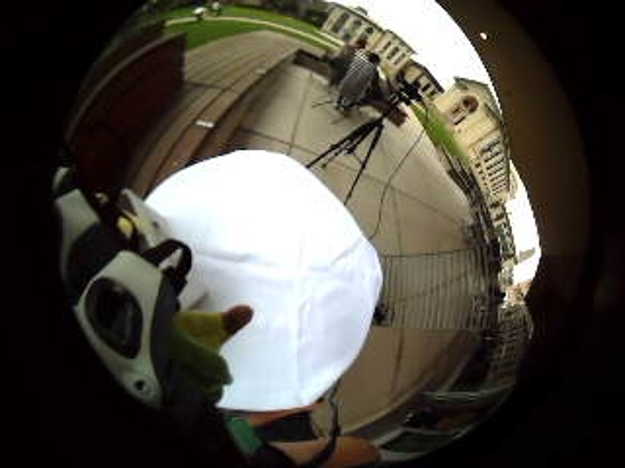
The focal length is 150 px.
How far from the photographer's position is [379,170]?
2221mm

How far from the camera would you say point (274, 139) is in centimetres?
145.8

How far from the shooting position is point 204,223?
1.083ft

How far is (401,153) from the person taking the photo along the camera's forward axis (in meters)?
2.831

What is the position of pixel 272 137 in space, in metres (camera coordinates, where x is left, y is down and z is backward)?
(0.501, -0.987, -1.458)

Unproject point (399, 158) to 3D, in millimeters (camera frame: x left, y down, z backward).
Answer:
(-1727, -1403, -2687)

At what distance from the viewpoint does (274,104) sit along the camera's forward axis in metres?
1.676

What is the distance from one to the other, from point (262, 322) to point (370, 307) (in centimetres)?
36.5

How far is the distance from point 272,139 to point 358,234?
1.480 meters

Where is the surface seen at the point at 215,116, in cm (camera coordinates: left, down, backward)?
(65.7, -71.1, -68.0)

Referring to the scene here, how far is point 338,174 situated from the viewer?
176.3 centimetres

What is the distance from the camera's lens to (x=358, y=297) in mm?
466

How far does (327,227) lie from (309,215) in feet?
0.238

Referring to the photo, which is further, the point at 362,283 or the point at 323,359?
the point at 362,283

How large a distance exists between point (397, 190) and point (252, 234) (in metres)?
2.494

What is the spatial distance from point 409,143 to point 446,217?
221.3cm

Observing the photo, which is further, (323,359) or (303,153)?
(303,153)

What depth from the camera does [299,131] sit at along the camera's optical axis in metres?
1.644

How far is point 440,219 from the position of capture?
8.718 ft

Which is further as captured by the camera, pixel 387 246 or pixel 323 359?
pixel 387 246

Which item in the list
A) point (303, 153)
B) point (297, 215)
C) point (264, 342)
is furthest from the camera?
point (303, 153)

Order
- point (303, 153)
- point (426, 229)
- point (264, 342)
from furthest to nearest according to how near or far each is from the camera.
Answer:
1. point (426, 229)
2. point (303, 153)
3. point (264, 342)

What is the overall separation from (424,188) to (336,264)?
134.13 inches
